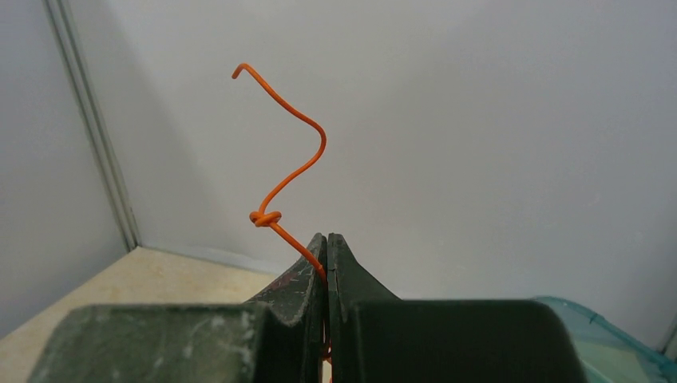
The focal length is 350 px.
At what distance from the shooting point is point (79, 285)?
815 mm

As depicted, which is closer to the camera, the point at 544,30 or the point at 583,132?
the point at 544,30

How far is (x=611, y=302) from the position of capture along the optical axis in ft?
1.994

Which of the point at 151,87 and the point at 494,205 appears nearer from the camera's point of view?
the point at 494,205

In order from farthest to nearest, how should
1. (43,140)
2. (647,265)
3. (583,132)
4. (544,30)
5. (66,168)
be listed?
(66,168), (43,140), (647,265), (583,132), (544,30)

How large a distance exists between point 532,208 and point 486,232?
8.8cm

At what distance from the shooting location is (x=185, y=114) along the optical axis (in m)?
0.730

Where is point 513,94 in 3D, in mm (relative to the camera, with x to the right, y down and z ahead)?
(269, -153, 526)

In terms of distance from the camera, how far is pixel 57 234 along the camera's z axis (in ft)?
2.486

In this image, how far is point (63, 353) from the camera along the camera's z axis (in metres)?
0.030

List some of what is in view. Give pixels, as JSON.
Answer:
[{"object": "orange cable", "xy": [265, 217]}]

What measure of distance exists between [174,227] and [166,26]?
1.563ft

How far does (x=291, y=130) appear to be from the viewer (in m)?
0.671

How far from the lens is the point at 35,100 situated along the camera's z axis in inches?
27.01

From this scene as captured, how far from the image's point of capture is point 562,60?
489 millimetres

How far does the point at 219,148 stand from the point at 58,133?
349 mm

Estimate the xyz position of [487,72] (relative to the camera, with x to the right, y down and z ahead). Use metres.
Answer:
(0.228, -0.186, 0.525)

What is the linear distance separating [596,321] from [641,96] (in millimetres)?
356
